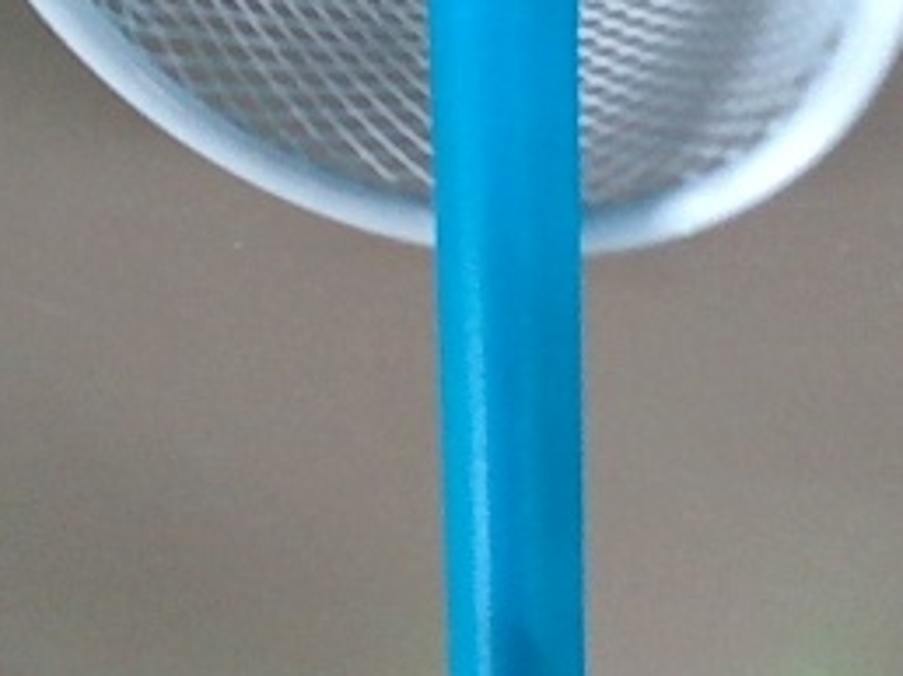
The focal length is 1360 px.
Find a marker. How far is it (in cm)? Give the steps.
Location: (509, 341)
Edges: (441, 512), (581, 510)
Size in the image = √((581 − 441)² + (512 − 510)²) = 140 px
Actual size ≈ 1.4 cm
Distance = focal length × actual size ÷ size in the image = 1360 × 1.4 ÷ 140 = 13.6 cm
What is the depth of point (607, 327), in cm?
32.5
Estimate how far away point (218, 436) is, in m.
0.40
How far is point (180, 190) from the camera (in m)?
0.31
